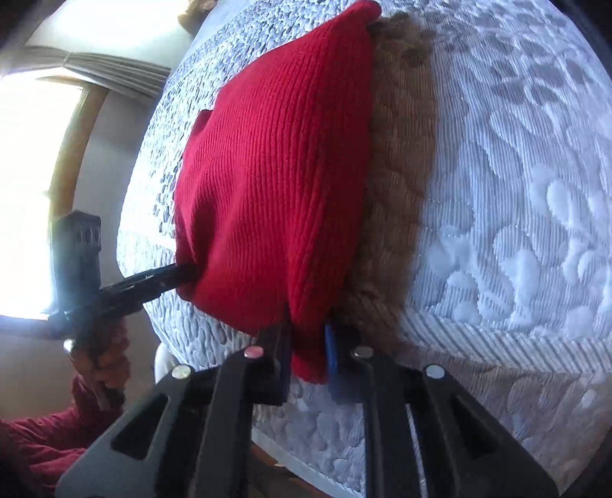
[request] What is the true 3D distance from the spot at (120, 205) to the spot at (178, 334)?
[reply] 116.4 cm
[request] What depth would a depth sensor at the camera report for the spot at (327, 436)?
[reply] 13.8 cm
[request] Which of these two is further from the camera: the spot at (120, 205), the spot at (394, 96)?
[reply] the spot at (120, 205)
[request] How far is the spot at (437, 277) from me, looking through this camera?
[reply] 9.9 cm
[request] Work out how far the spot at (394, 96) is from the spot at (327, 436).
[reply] 24.3 cm
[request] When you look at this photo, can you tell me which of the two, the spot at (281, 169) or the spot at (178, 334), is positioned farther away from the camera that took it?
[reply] the spot at (178, 334)
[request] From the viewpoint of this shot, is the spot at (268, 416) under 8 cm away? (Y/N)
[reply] N
